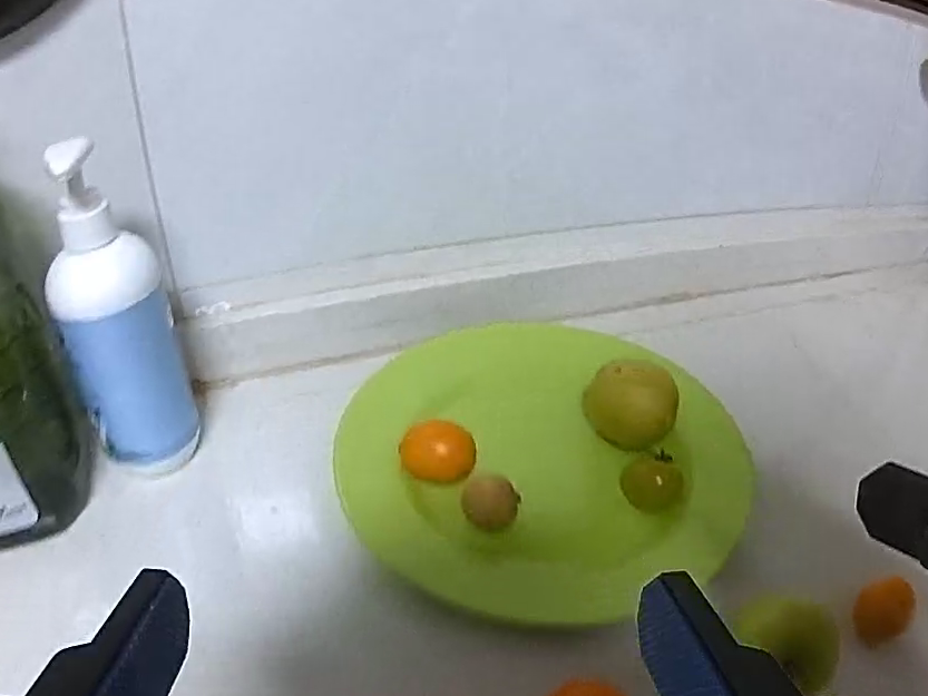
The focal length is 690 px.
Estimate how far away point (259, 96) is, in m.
0.342
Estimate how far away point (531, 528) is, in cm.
32.7
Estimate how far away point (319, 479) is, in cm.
36.3
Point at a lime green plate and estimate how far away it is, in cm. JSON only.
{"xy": [578, 558], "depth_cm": 31.0}
